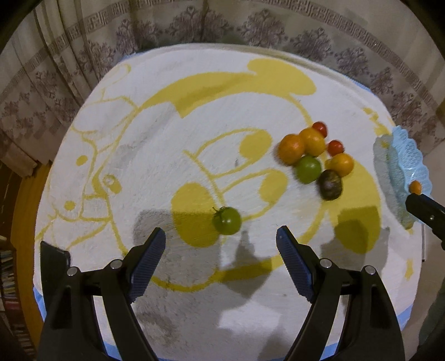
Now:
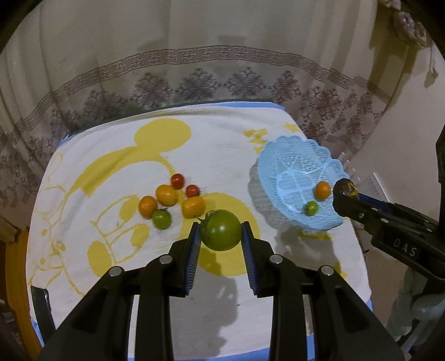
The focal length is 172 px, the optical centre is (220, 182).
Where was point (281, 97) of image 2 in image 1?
[375, 88]
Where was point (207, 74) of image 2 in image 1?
[326, 37]
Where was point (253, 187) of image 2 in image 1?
[377, 164]
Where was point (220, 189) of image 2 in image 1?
[354, 156]
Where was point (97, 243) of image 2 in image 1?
[196, 187]
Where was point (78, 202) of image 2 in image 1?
[160, 120]
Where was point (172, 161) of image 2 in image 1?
[306, 107]
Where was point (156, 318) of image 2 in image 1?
on the gripper
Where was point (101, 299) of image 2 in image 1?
on the gripper
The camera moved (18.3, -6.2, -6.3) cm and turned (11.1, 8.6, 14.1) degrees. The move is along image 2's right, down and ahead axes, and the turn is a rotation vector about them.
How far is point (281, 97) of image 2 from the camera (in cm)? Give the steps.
Match in image 1: (375, 88)
Lens distortion: too large to triangulate
Depth ≈ 56.7 cm
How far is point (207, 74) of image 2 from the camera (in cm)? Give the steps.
Match in image 1: (326, 37)
Lens distortion: too large to triangulate
Depth ≈ 44.0 cm
